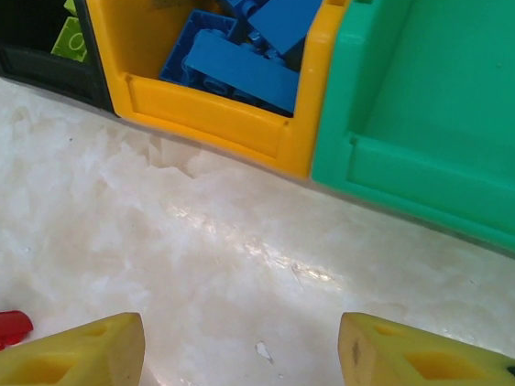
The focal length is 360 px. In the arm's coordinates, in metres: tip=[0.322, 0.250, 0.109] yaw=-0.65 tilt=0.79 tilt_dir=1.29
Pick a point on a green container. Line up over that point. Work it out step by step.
Green container: at (441, 109)
Going straight down, the gripper lands at: (307, 313)
Error right in the picture ≈ 0.075 m
Error up in the picture ≈ 0.098 m
Picture right, in the arm's axes = (cos(yaw), sin(yaw)) = (cos(-0.65), sin(-0.65)) = (0.796, -0.605)
Picture up, in the arm's axes = (-sin(yaw), cos(yaw)) = (0.605, 0.796)
Move = error right × picture right + error up × picture up = 0.075 × (0.796, -0.605) + 0.098 × (0.605, 0.796) = (0.119, 0.033) m
Target = tip + move = (0.322, 0.250) + (0.119, 0.033) = (0.441, 0.283) m
Distance to move = √(0.119² + 0.033²) = 0.123 m
Already lined up (within 0.02 m)? 0.123 ≥ 0.02, so no
